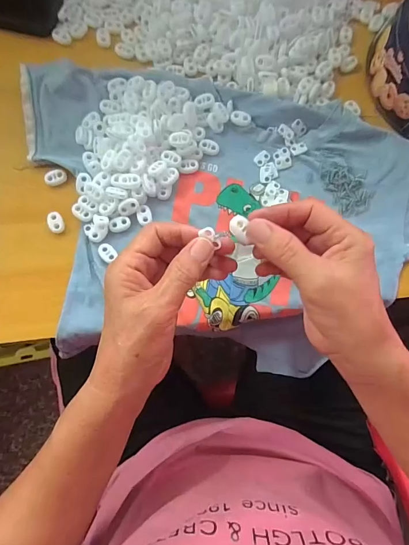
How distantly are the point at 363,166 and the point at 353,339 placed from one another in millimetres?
238

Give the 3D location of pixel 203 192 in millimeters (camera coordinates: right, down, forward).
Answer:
(-2, -87, 371)

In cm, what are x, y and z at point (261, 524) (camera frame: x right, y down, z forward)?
(3.8, 17.0, 23.3)

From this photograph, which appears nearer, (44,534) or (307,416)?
(44,534)

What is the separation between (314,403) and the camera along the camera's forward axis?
1.470 feet

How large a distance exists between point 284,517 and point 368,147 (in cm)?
36.9

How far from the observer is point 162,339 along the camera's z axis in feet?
0.77

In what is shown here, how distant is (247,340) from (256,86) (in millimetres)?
305

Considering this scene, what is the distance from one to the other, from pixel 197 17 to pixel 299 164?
200 millimetres

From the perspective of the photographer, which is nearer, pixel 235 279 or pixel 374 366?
pixel 374 366

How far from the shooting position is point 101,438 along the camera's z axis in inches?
9.82

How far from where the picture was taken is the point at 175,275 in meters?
0.24

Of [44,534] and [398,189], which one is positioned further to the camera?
[398,189]

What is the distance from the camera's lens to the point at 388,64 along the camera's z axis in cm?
36.6

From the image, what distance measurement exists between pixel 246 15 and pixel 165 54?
9.9 cm

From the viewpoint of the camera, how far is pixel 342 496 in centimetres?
31.2

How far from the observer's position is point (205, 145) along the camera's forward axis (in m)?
0.38

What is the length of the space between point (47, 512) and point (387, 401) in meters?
0.26

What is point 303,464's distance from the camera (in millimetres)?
335

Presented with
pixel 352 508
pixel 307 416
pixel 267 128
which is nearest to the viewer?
pixel 352 508

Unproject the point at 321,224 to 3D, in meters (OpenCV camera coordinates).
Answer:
(0.085, -0.034, 0.249)

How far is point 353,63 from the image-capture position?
1.320 ft

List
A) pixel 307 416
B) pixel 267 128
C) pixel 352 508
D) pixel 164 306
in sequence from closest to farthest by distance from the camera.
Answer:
pixel 164 306, pixel 352 508, pixel 267 128, pixel 307 416
